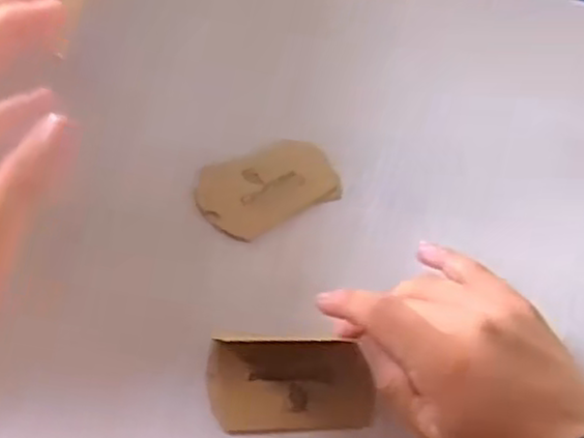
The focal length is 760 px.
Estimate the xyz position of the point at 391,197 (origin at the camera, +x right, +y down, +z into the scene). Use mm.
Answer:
(69, -15, 535)

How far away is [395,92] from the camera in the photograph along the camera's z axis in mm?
593

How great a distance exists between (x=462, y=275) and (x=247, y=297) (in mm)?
133

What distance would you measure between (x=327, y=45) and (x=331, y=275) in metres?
0.24

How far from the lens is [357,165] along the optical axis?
55.8 centimetres

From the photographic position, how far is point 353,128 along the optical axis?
580 mm

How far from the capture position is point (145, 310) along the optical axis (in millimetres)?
469

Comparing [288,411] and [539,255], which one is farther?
[539,255]

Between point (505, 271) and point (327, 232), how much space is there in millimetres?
119

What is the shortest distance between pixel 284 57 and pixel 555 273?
0.28m

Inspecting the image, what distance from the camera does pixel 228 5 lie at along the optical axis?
0.67 m

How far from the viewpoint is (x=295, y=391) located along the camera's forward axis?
1.407 feet

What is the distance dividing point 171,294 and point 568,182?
0.986 feet

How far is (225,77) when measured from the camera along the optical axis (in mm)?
616

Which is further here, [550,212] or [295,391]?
[550,212]

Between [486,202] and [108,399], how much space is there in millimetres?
293

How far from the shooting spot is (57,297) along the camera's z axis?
0.46 m

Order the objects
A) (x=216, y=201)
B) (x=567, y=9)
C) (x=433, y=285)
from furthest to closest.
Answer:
1. (x=567, y=9)
2. (x=216, y=201)
3. (x=433, y=285)

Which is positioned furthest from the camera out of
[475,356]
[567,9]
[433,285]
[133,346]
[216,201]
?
[567,9]

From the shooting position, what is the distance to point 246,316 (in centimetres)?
46.7

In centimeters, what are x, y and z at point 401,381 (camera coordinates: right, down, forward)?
(5.3, 8.0, 37.7)

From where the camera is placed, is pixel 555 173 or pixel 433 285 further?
pixel 555 173

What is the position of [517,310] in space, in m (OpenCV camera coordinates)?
(0.112, 0.046, 0.388)
